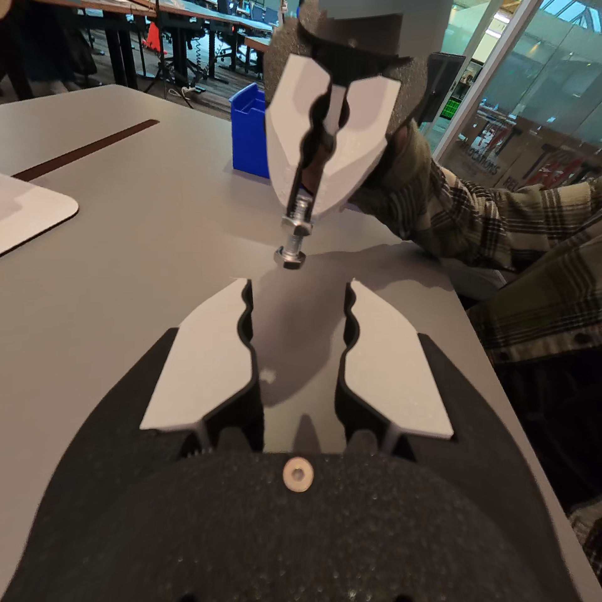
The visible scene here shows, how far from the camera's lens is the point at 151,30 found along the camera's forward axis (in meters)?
3.437

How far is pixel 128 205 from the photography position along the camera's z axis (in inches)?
12.49

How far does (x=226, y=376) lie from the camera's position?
7.4 centimetres

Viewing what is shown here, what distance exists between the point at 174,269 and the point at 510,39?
14.338 ft

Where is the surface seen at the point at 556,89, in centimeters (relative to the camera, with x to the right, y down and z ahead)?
(222.7, -184.2, 219.9)

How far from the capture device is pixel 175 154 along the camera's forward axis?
0.444 metres

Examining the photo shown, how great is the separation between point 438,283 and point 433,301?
5.3cm

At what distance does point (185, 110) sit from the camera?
2.001ft

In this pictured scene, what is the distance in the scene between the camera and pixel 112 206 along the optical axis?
12.12 inches

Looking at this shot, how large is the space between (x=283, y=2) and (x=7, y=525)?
2.568 metres

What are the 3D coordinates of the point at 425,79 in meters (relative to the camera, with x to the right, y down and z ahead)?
(0.070, -0.124, 0.142)

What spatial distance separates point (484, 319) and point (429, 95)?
5.273ft

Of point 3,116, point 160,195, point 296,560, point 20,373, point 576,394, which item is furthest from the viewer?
point 3,116

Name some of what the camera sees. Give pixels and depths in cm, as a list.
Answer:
- blue bin [247,136]: 42.4 cm
- grey desk [130,228]: 29.1 cm
- bolt [294,239]: 13.6 cm

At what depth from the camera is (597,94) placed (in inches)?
74.79

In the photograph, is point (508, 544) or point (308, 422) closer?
point (508, 544)

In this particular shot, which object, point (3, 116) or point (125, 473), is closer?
point (125, 473)

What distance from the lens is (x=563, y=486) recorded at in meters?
0.258
